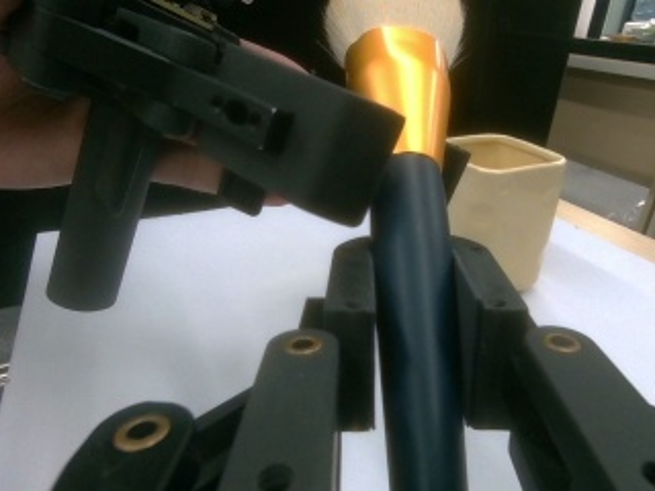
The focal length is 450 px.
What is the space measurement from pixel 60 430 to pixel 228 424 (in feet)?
0.72

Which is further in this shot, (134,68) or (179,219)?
(179,219)

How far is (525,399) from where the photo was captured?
0.06 metres

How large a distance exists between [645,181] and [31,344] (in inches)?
67.10

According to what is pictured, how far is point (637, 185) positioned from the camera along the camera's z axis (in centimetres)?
143.8

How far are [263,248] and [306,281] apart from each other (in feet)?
0.21

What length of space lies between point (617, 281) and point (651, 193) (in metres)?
1.36

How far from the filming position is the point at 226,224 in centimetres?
43.8

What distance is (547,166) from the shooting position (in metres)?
0.28

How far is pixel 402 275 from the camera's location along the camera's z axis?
0.08 m

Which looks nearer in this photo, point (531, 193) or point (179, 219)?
point (531, 193)

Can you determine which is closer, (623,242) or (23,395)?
(23,395)

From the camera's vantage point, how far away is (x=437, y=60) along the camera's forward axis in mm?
98

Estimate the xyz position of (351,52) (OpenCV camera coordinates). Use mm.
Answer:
(6, -46, 106)

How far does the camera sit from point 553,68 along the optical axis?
3.526 ft

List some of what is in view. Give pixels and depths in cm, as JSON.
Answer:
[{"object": "brush", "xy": [416, 307], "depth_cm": 7.8}]

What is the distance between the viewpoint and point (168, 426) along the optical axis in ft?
0.20

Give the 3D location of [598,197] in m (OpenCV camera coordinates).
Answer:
(1.333, -0.237, 2.068)
